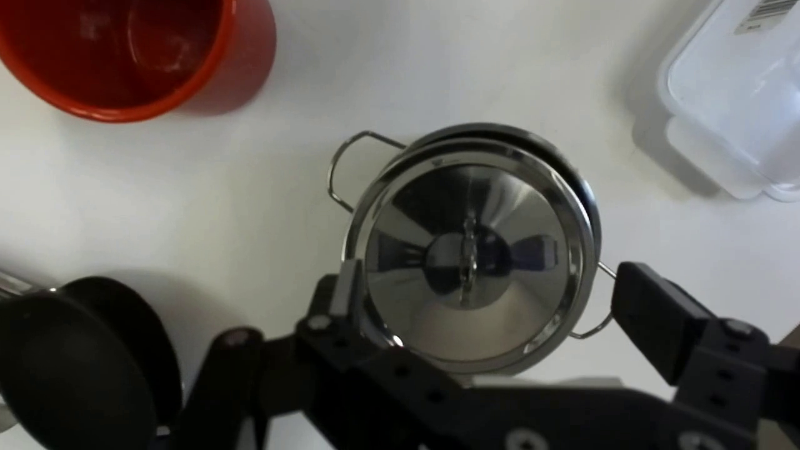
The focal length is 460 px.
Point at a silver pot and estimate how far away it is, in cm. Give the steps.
Pixel: (473, 238)
Edge pixels: (449, 127), (500, 372)
Span in pixels = √((500 - 449)² + (372 - 127)²) = 250 px
Actual span ≈ 9.8 cm
Depth = focal length · actual span / span in pixels = 460 · 9.8 / 250 = 18.0 cm
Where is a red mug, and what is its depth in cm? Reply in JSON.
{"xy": [115, 58], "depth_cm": 22.9}
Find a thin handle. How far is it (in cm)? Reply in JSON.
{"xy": [373, 135], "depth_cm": 24.6}
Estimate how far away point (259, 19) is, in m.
0.21
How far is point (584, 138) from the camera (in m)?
0.24
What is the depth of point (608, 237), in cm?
25.2
